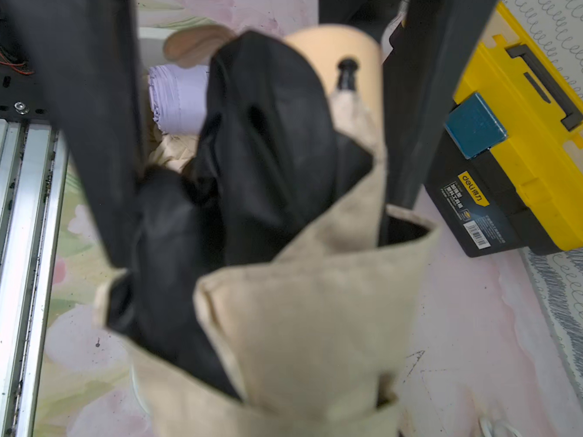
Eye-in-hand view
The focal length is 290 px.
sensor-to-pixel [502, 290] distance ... 50.8 centimeters
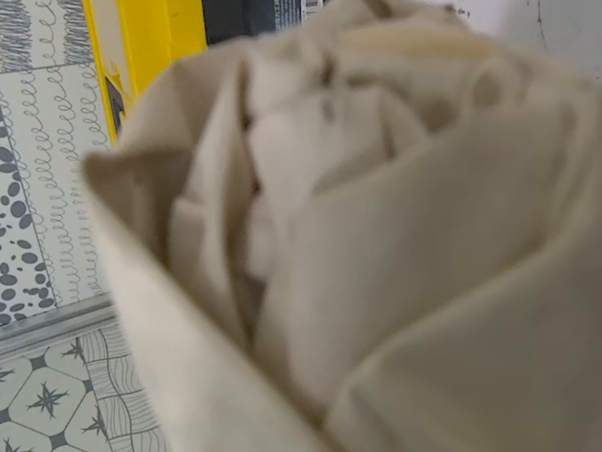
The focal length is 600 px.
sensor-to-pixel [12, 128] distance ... 66.0 centimeters
